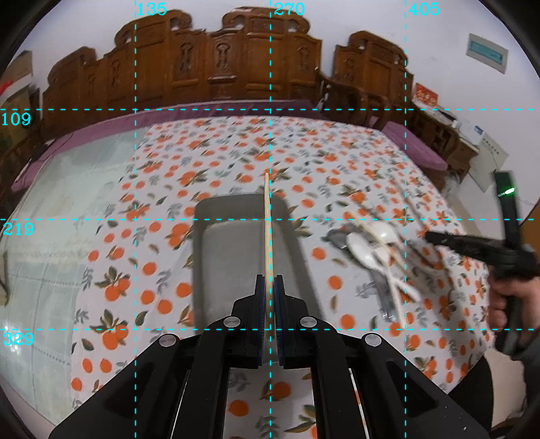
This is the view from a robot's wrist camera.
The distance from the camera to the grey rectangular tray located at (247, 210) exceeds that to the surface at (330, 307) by 2.2 inches.
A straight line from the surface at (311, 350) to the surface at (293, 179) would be 14.3 inches long.
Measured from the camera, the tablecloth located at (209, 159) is 16.5 inches away.
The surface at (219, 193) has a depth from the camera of 13.8 inches.
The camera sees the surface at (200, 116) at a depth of 33.3 inches.
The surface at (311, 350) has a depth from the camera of 2.6 inches.
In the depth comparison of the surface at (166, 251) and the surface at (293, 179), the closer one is the surface at (166, 251).
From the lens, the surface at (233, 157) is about 16.9 inches away.
